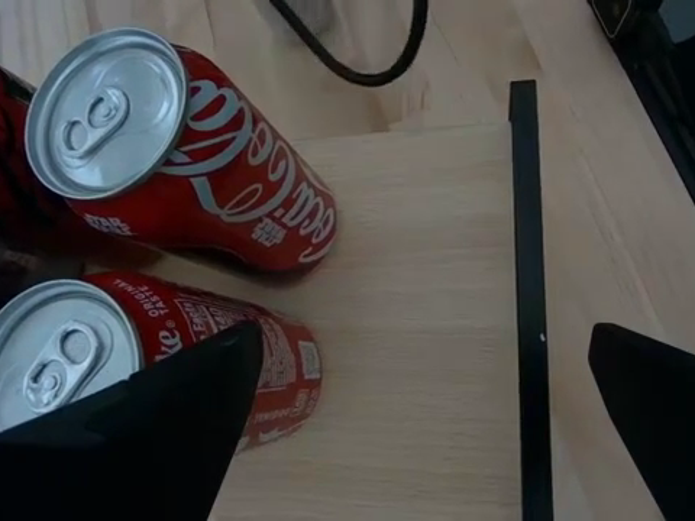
Operator: To keep a tool well away from the red Coca-Cola can at pixel (168, 161), on which side of the silver can at pixel (58, 346) should it wait, left or right in the image?
a. left b. right
Robot: a
Operator: If a horizontal line sweeps down the photo from its top edge, which would it touch first, the red Coca-Cola can at pixel (168, 161) or the silver can at pixel (58, 346)?
a. the red Coca-Cola can b. the silver can
Robot: a
Operator: Sweeping a ruler's edge top-to-bottom across the picture, which object does it meet first, the red Coca-Cola can at pixel (168, 161) or the silver can at pixel (58, 346)?
a. the red Coca-Cola can b. the silver can
Robot: a
Operator: If you stuck a marker halfway between the red Coca-Cola can at pixel (168, 161) and the silver can at pixel (58, 346), which side of the marker would the silver can at pixel (58, 346) be on, left or right?
a. left b. right
Robot: a
